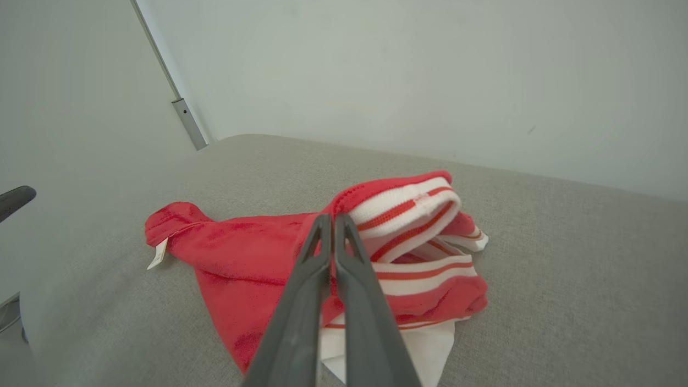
> Looking at this photo, what's the depth of the red garment located at (255,265)?
Approx. 0.244m.
> What is the true 3D distance from the point at (522,76) to the red garment located at (255,265)?
Approx. 0.445m.
> Taking depth into account, what's the distance between the point at (225,117) and the point at (559,85)?
Approx. 0.891m.
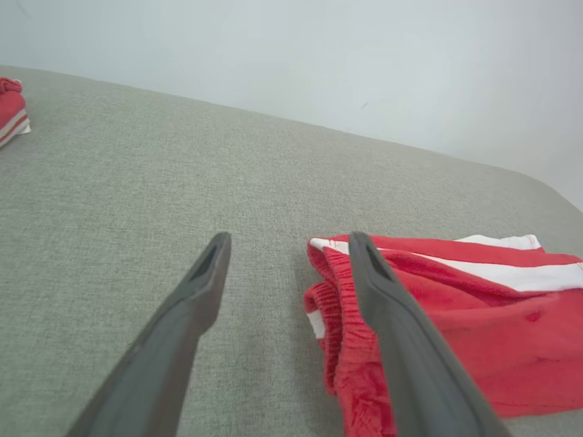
> Looking at this photo, what's the depth of the garment located at (506,327)?
Approx. 0.199m.
> What is the true 3D distance from the point at (336,141) to the point at (582,294)?
Approx. 0.296m.
> Taking depth into account, what's the distance between the garment located at (506,327) and the point at (498,348)?
Approx. 0.022m.
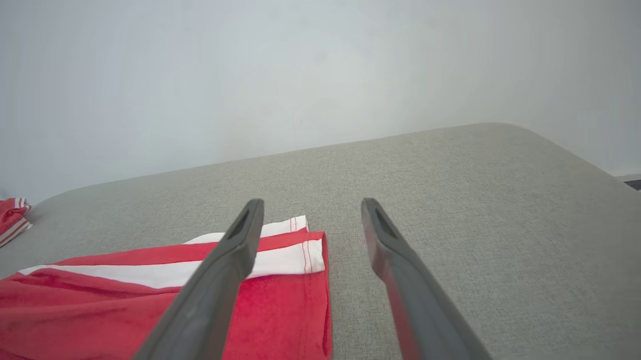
> Looking at this photo, what's the depth of the point at (466,307)?
Approx. 0.174m.
> What is the true 3D distance from the point at (466,307) to the garment located at (150,299)?
Approx. 0.244m.
> Taking depth into account, what's the distance between the point at (513,47) and the point at (70,307)?
Approx. 0.776m.
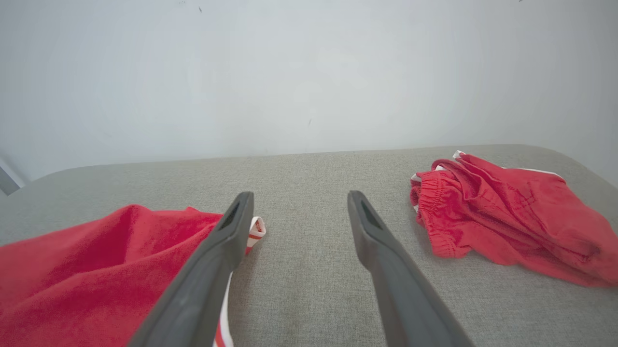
> Looking at this photo, what's the depth of the point at (248,170)?
Approx. 0.371m.
> What is the true 3D distance from the point at (335,139) to the point at (230,97)?
Approx. 0.252m.
> Taking depth into account, what's the distance between the point at (281,240) and the point at (256,286)?
Approx. 0.050m.
